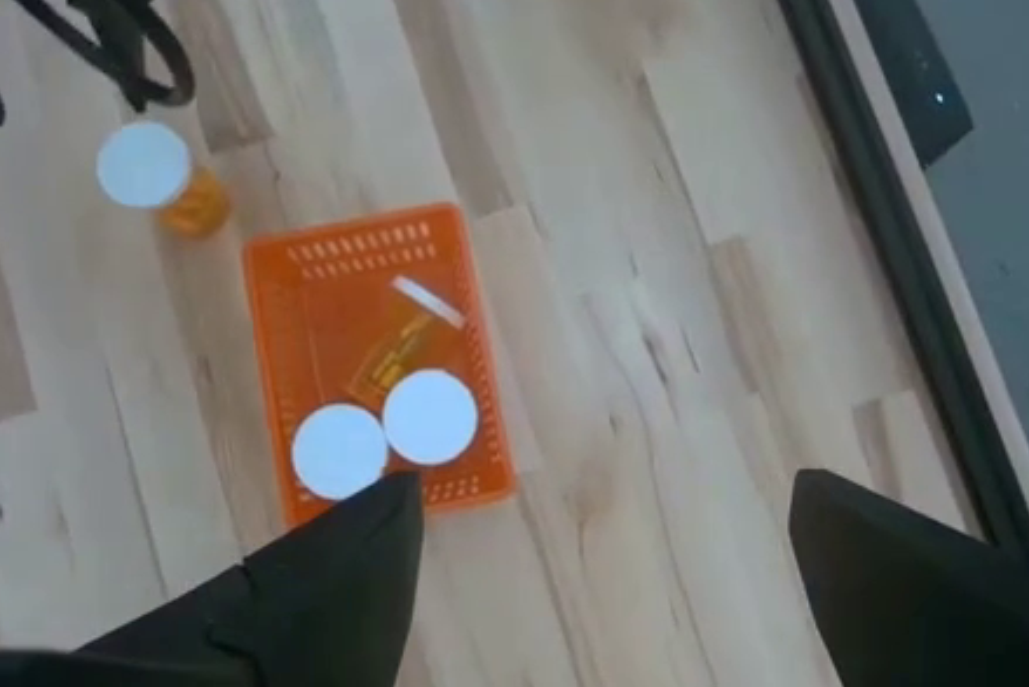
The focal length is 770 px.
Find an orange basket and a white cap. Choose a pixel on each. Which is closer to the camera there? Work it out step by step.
Orange basket: at (324, 270), depth ≈ 42.4 cm
White cap: at (141, 155), depth ≈ 37.9 cm
Compare the depths: 37.9 < 42.4
Closer: white cap
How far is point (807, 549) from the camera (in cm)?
10.1
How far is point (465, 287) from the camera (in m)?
0.408
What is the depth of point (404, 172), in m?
0.450
